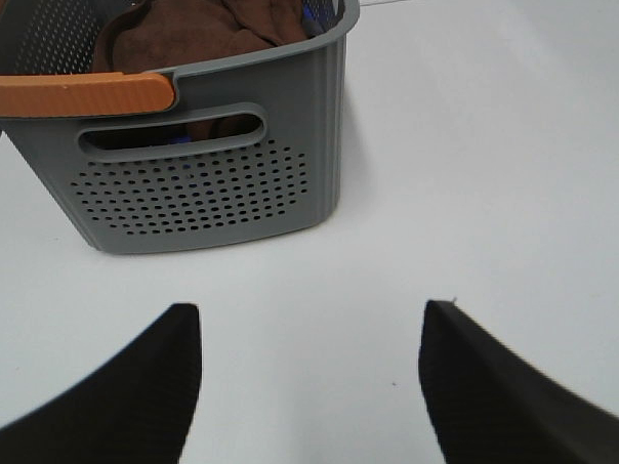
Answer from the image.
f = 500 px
The z-distance from the camera to the grey perforated basket at (208,193) is 376 millimetres.
Measured from the camera, the bare white table at (495,186) is 469 millimetres away.
The depth of the towel at (194,28) is 422 millimetres.
The 3D distance between the bare white table at (495,186) and point (82,405) comes to 448 millimetres.
Of the orange handle at (75,92) and point (452,149), the shallower in depth is the orange handle at (75,92).
